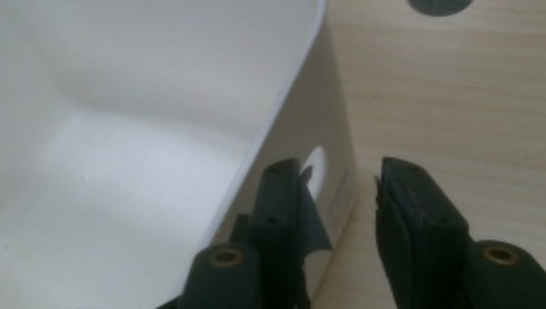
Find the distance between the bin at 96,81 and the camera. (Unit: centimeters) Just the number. 30.3
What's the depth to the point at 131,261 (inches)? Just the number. 10.3
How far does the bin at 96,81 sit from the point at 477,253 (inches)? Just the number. 11.6
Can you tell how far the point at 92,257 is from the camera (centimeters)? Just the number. 27.1
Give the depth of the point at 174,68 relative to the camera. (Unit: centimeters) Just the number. 26.4
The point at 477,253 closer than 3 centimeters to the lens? nope
